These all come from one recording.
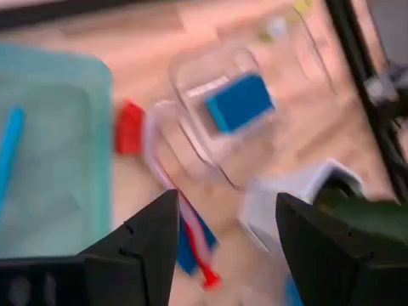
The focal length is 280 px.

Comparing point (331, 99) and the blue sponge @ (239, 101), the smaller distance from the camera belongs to the blue sponge @ (239, 101).
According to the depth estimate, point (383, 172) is 737 mm from the camera.
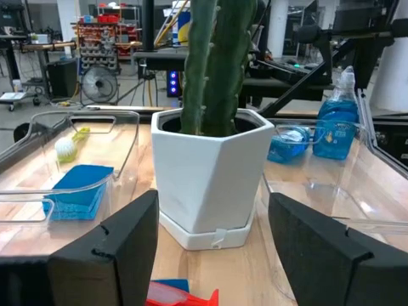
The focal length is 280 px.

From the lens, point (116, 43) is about 3544 mm away.
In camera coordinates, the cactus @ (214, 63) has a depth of 260 mm.
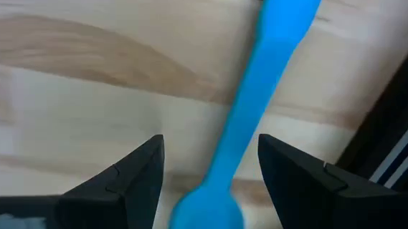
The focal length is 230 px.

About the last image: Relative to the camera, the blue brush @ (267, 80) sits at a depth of 99 mm.
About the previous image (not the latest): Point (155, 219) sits 95 mm from the camera.
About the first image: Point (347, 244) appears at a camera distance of 65 mm.
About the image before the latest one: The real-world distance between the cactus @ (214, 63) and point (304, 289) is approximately 219 mm.
